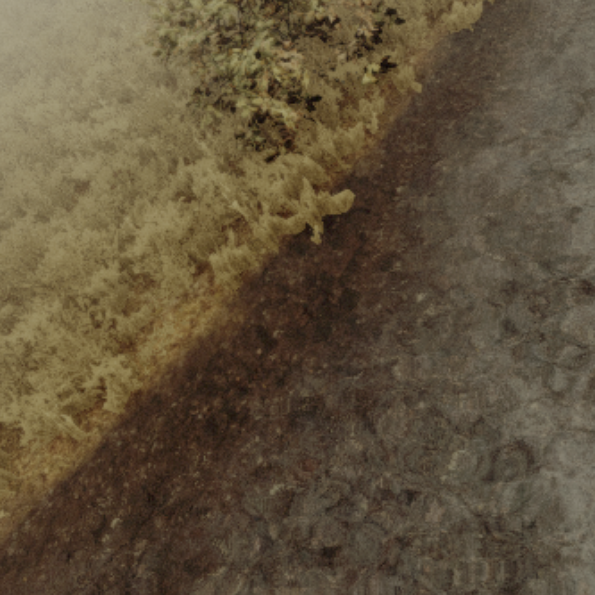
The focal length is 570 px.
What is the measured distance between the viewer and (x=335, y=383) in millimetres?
4461

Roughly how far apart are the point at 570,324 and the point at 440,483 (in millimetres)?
1418

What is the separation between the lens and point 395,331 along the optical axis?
4477mm

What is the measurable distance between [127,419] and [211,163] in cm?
267

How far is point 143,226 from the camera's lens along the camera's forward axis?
19.3ft

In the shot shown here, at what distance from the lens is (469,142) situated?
17.2 feet

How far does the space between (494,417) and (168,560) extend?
2.40 metres

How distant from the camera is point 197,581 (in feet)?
13.5

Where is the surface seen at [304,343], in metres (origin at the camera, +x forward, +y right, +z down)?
(4.75, 0.08, 0.34)

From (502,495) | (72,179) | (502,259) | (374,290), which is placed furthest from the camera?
(72,179)

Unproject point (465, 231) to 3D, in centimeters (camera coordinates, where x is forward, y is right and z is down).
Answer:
(472, 144, -58)

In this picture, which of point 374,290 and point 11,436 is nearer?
point 374,290

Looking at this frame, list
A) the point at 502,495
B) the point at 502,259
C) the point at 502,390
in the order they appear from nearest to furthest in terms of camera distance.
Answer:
the point at 502,495 → the point at 502,390 → the point at 502,259

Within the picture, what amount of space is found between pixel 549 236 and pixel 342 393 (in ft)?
6.69

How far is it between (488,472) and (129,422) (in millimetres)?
2893

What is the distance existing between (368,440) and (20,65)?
32.3 feet

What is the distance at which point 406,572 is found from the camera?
11.9 ft

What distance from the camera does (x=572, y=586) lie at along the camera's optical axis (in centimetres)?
325

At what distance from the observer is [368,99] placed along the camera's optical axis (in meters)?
6.19

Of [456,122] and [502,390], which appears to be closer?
[502,390]

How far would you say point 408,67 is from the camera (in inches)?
246

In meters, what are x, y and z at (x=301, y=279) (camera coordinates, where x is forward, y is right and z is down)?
(5.14, 0.05, -0.19)

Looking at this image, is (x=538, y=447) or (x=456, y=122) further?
(x=456, y=122)
